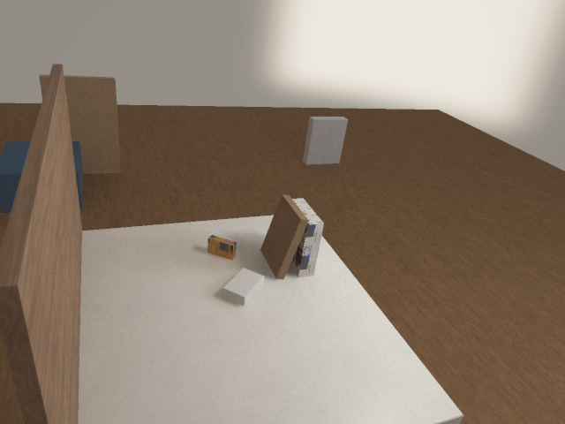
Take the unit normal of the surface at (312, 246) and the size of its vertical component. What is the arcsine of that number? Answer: 0 deg
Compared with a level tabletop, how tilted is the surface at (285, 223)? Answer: 76 deg
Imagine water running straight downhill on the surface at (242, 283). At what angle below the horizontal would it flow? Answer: 0 deg
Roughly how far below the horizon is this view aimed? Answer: 29 deg
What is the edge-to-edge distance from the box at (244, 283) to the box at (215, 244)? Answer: 69 mm
